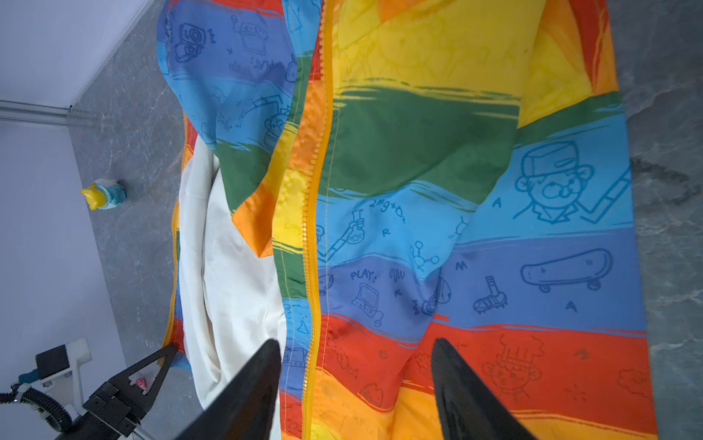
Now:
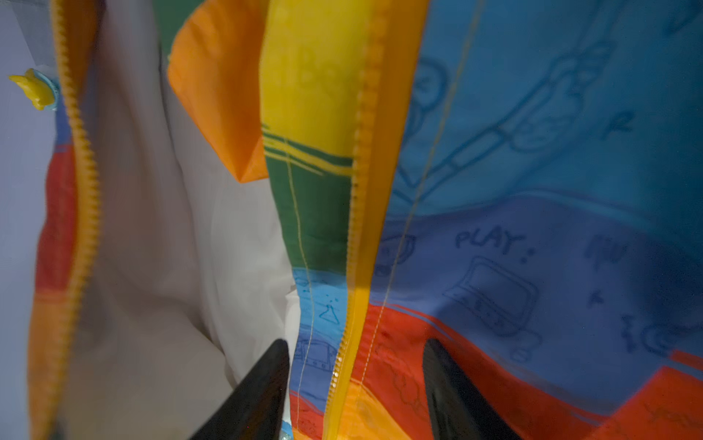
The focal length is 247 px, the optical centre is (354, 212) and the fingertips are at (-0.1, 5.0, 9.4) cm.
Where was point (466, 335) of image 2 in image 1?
[360, 322]
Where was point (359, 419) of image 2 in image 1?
[323, 396]
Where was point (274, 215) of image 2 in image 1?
[272, 273]
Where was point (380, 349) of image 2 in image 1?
[329, 342]
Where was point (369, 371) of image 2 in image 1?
[326, 358]
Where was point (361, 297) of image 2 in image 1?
[317, 312]
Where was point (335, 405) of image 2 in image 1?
[308, 392]
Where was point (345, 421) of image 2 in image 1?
[315, 402]
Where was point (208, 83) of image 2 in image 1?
[249, 220]
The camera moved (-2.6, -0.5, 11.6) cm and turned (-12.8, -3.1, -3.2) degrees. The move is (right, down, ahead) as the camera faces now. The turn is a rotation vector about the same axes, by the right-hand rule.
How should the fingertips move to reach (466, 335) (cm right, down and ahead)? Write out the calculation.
Same point in image 1: (360, 322)
Lens distortion: small
With the camera's turn undone = (360, 322) rotated by (12.8, 3.1, 3.2) degrees = (368, 262)
Parallax in x = 368 - 466 = -98 px
Pixels from centre = 368 - 354 = 14 px
Depth = (focal length * move right - pixels from centre * move ahead) / parallax = (247 * (-2.6) - 14 * 11.6) / (-98) = (-642.2 - 162.4) / (-98) = -804.6 / (-98) = 8.2 cm
Right of the camera ≈ 3.7 cm
Down from the camera ≈ 3.8 cm
From the fingertips = (right, down, depth) - fingertips = (3.7, 3.8, 8.2) - (-0.1, 5.0, 9.4) = (3.8, -1.2, -1.2) cm
Would the fingertips close on that exact spot? maybe
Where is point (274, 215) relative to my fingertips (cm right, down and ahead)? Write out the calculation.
Same point in image 1: (272, 273)
Lens distortion: small, but non-square pixels can throw off triangulation
Depth ≈ 12.2 cm
Right of the camera = (x - centre x) * depth / focal length = (274 - 354) * 12.2 / 247 = -4.0 cm
Down from the camera = (y - centre y) * depth / focal length = (215 - 212) * 12.2 / 247 = 0.1 cm
From the fingertips = (right, down, depth) - fingertips = (-4.0, 0.1, 12.2) - (-0.1, 5.0, 9.4) = (-3.9, -4.9, 2.8) cm
Would the fingertips close on that exact spot? no
